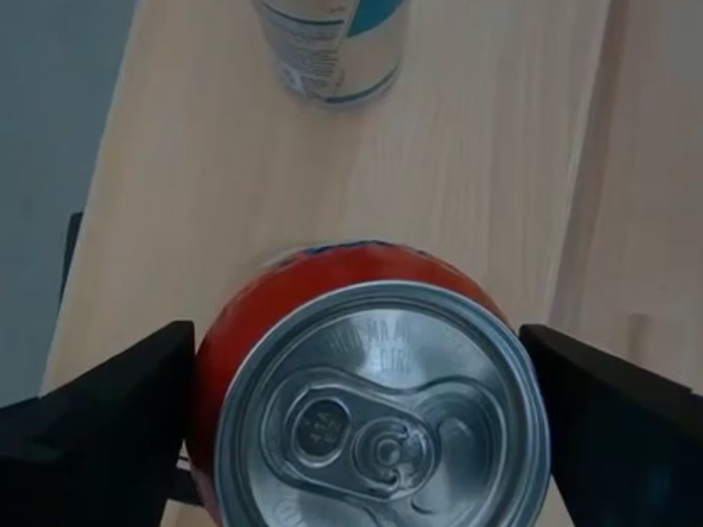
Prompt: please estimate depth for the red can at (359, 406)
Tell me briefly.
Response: Estimated at 89 millimetres.

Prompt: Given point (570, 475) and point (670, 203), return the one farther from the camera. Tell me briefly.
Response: The farther one is point (670, 203).

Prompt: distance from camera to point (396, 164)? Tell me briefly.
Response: About 222 millimetres.

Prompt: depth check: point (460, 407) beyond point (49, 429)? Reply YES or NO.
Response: YES.

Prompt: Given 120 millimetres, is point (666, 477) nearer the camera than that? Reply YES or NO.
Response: YES.

